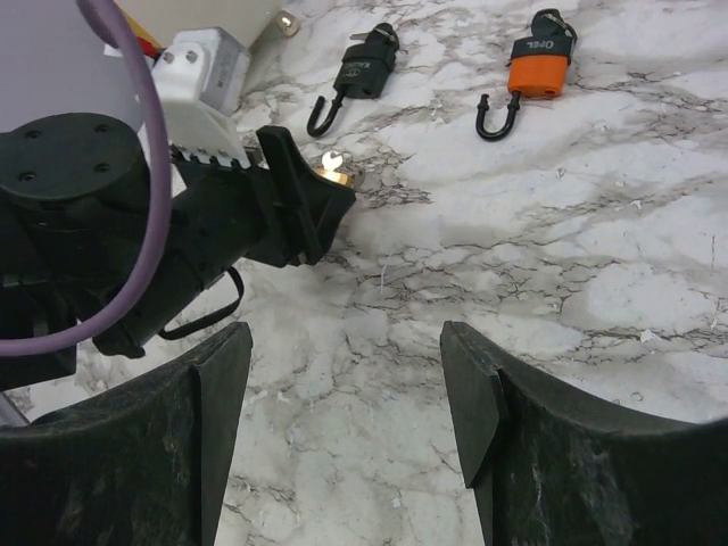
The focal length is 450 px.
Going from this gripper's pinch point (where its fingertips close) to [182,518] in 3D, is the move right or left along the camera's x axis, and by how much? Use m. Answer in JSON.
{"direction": "left", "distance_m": 0.031}

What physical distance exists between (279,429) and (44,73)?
0.61 meters

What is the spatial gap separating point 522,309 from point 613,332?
5.8cm

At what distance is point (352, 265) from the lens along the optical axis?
0.40 m

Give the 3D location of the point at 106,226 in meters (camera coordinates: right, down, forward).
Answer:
(-0.110, -0.020, 0.189)

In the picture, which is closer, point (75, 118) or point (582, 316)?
point (75, 118)

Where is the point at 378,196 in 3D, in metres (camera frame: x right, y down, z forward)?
(0.011, -0.072, 0.412)

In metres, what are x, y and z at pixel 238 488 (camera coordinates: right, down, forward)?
(-0.107, 0.178, 0.371)

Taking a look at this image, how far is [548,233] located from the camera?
322mm

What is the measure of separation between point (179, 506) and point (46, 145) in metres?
0.17

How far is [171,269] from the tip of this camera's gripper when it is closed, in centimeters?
14.4

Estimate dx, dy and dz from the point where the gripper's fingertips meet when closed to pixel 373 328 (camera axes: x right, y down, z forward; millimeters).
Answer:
(13, 25, 215)

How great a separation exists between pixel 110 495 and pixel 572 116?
378 millimetres

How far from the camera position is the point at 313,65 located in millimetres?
539

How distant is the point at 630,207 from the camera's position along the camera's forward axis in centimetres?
30.1

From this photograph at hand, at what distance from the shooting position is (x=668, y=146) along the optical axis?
30.3cm

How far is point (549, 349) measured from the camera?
293 mm

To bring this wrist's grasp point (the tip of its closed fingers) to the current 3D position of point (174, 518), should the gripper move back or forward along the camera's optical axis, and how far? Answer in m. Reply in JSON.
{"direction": "back", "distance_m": 0.062}

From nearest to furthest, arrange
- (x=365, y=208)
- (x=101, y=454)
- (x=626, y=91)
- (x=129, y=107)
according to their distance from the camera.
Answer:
(x=101, y=454), (x=626, y=91), (x=365, y=208), (x=129, y=107)

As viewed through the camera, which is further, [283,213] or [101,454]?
[283,213]

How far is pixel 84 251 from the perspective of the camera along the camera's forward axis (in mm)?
196

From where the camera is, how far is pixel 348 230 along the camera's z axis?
0.41 meters

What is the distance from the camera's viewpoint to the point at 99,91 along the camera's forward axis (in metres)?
0.68

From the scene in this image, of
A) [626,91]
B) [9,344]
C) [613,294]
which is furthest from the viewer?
[626,91]

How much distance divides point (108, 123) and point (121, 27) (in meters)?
0.05

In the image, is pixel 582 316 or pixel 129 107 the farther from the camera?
pixel 129 107

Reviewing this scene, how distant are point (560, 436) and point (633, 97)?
0.35 metres
